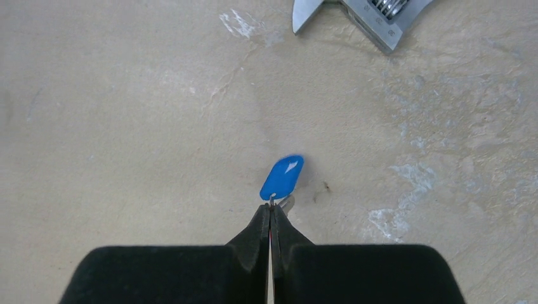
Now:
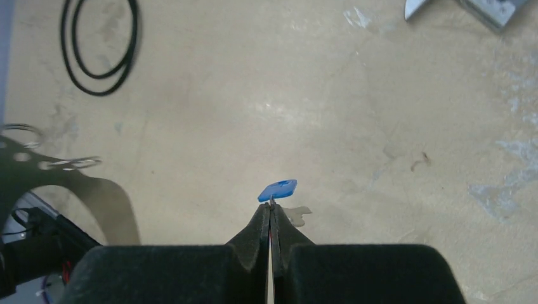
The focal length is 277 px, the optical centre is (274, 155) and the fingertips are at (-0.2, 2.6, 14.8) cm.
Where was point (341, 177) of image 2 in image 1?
[240, 216]
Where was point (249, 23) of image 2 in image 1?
[90, 21]
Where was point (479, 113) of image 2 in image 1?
[373, 138]
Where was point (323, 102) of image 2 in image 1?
[208, 130]
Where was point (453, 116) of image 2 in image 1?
[351, 142]
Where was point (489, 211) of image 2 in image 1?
[387, 233]
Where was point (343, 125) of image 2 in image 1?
[235, 157]
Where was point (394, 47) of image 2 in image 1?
[284, 64]
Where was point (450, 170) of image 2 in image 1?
[351, 197]
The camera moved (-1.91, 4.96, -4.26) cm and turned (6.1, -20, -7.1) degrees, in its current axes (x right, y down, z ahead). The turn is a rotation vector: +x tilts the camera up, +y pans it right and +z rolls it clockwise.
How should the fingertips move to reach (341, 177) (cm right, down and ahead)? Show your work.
In image 1: (240, 216)
Lens distortion: small
Corrected for the turn = (240, 216) rotated by (-6.1, 20, 7.1) degrees = (329, 250)
Shift in y = 250 - 177 = 73 px
Pixels from centre = 250 - 155 = 95 px
Depth = (focal length * move down - pixels from centre * move ahead) / shift = (277 * 4.96 - 95 * (-4.26)) / 73 = (1373.92 - (-404.7)) / 73 = 1778.62 / 73 = 24.4 cm
Right of the camera = (x - centre x) * depth / focal length = (341 - 274) * 24.4 / 277 = 5.9 cm
Down from the camera = (y - centre y) * depth / focal length = (177 - 155) * 24.4 / 277 = 1.9 cm
Offset = (right, down, depth) - fingertips = (5.9, 1.9, 24.4) - (-0.2, 2.6, 14.8) = (6.1, -0.7, 9.6) cm
Would the fingertips close on that exact spot? no
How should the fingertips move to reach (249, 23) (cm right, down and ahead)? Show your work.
In image 1: (90, 21)
Lens distortion: small
Corrected for the turn = (90, 21) rotated by (-6.1, 20, 7.1) degrees = (224, 58)
Shift in y = 58 - 23 = 35 px
Pixels from centre = 58 - 155 = -97 px
Depth = (focal length * move down - pixels from centre * move ahead) / shift = (277 * 4.96 - (-97) * (-4.26)) / 35 = (1373.92 - 413.22) / 35 = 960.7 / 35 = 27.4 cm
Right of the camera ~ -2.5 cm
Down from the camera ~ -13.2 cm
Offset = (right, down, depth) - fingertips = (-2.5, -13.2, 27.4) - (-0.2, 2.6, 14.8) = (-2.3, -15.8, 12.6) cm
Would the fingertips close on that exact spot? no
